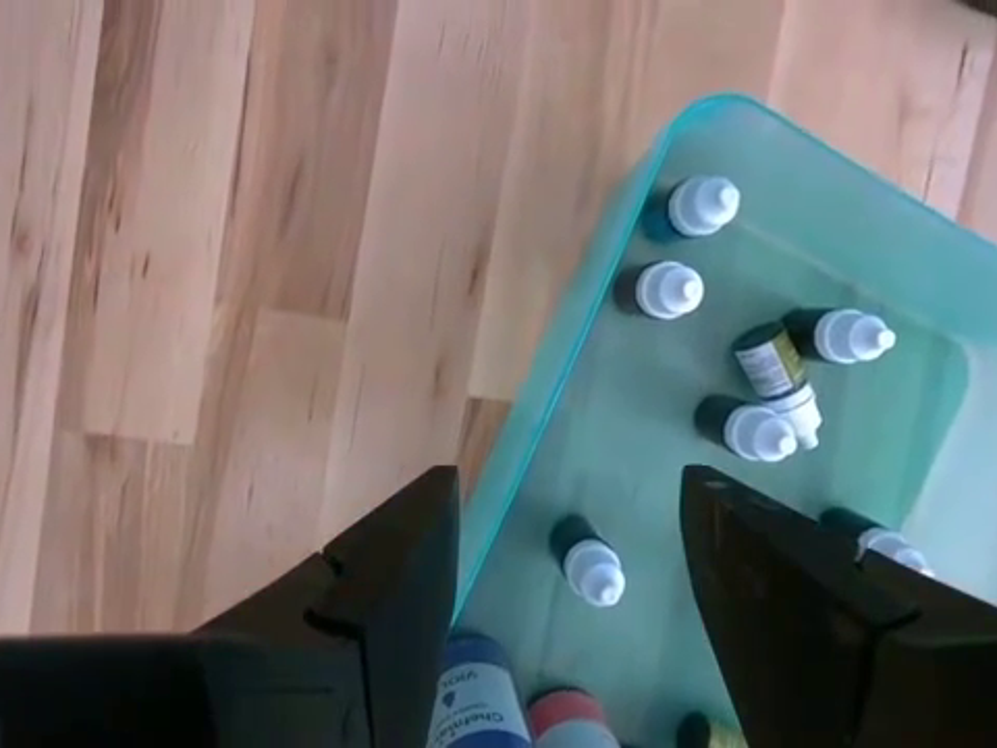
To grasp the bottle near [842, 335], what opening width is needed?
1.8 cm
